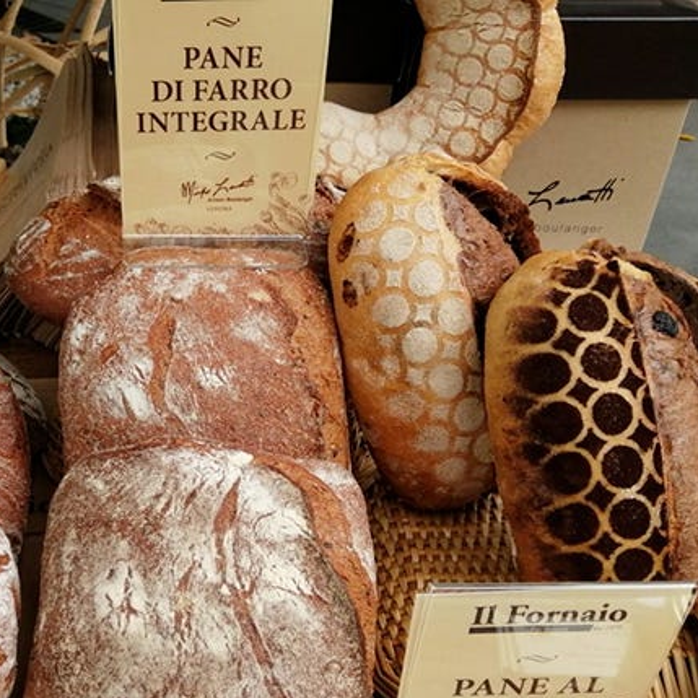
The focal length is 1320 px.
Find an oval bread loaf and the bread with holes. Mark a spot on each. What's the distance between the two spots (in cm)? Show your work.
Oval bread loaf: at (423, 316), depth ≈ 86.7 cm
Bread with holes: at (606, 425), depth ≈ 80.7 cm
Gap across the image ≈ 12.3 cm
Depth gap = 86.7 - 80.7 = 6.0 cm
Distance = sqrt(gap across the image^2 + depth gap^2) = sqrt(12.3^2 + 6.0^2) = 13.7 cm
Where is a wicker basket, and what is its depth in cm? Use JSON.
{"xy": [493, 562], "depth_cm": 92.5}
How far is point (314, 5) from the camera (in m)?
0.818
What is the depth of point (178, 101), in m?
0.848
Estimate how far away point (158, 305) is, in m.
0.886
